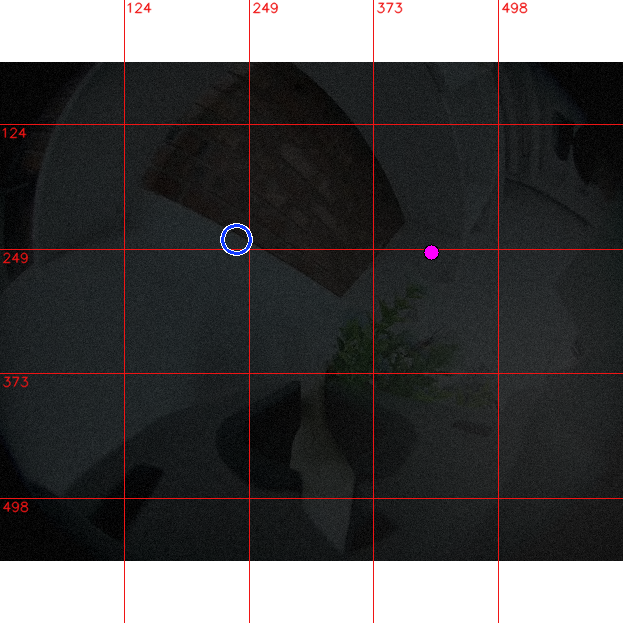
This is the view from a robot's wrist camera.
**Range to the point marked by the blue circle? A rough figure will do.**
I'd estimate 309 mm.

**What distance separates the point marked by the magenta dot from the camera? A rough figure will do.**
The camera is 382 mm from the point marked by the magenta dot.

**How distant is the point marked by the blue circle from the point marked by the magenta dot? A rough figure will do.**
576 mm

